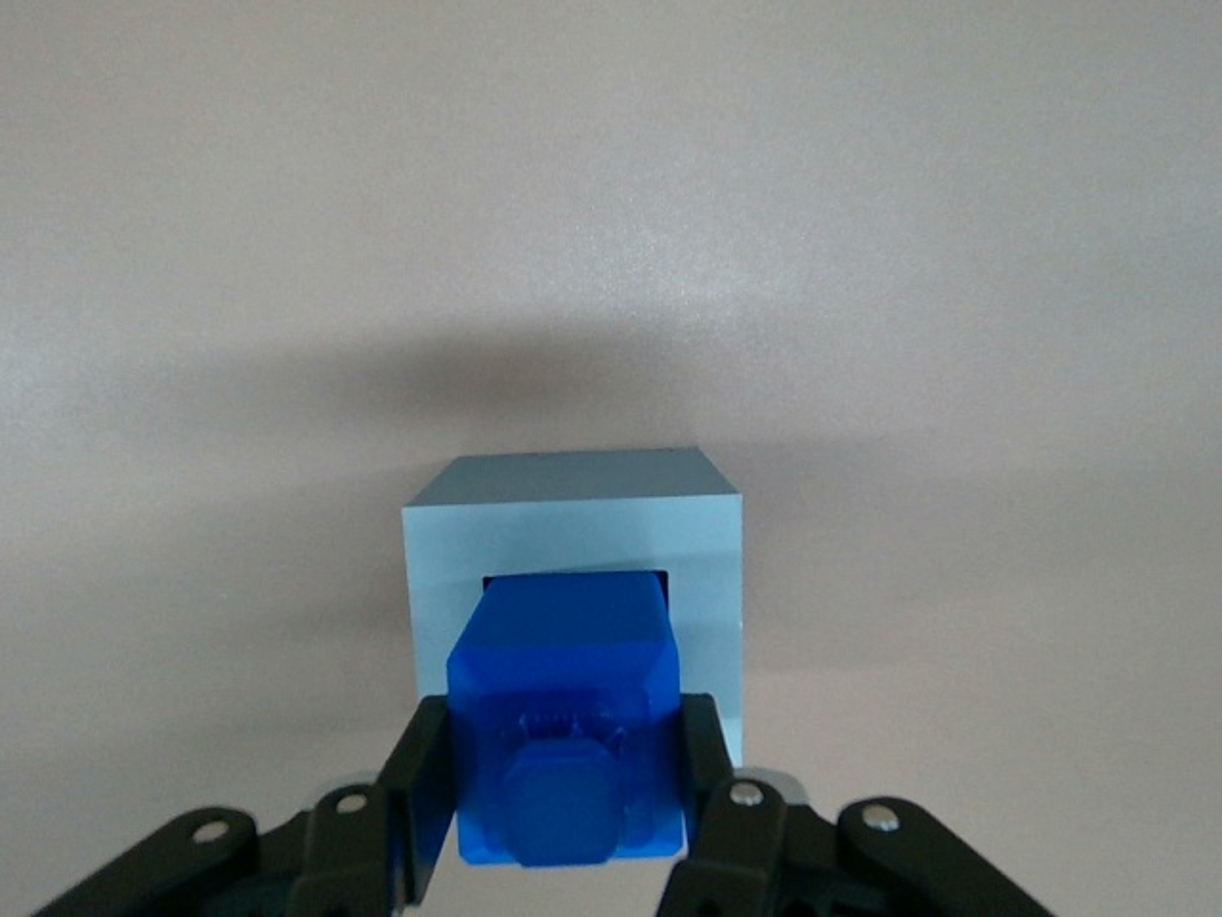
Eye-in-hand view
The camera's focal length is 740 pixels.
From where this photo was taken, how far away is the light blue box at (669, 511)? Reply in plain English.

Looking through the camera, the light blue box at (669, 511) is about 19.9 cm away.

